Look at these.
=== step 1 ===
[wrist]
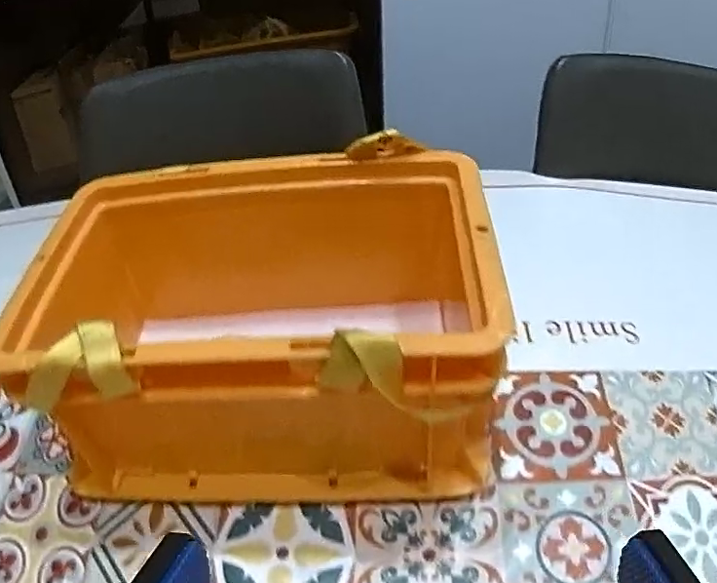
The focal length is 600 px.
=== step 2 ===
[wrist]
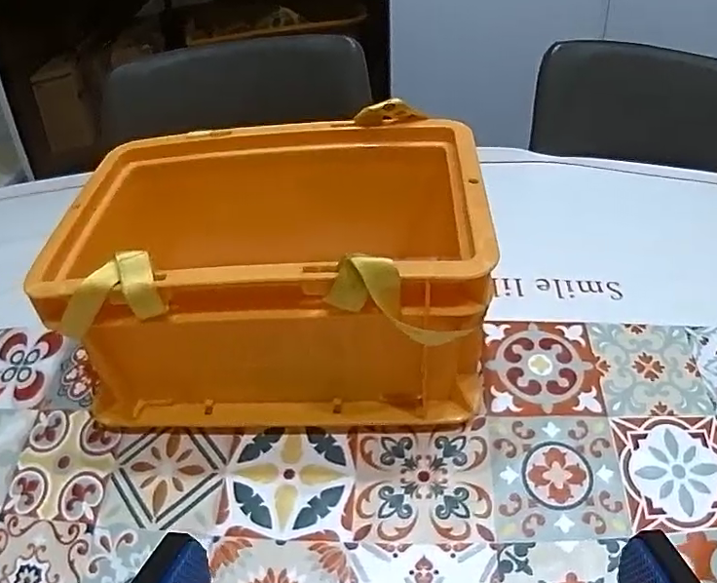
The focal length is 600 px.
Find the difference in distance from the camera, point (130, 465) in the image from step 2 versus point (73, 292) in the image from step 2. 7.6 cm
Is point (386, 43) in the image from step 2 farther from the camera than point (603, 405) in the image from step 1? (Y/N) Y
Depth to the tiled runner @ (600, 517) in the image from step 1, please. 34.6 cm
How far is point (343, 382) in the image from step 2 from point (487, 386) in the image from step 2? 11.5 cm
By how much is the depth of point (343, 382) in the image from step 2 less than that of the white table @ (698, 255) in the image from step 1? 14.9 cm
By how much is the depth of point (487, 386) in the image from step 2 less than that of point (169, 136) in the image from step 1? 28.7 cm
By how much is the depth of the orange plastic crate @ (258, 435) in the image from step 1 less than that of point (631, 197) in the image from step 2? 29.6 cm
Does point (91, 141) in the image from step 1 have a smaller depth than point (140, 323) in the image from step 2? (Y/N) N
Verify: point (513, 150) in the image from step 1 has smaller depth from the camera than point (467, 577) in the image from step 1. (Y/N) N
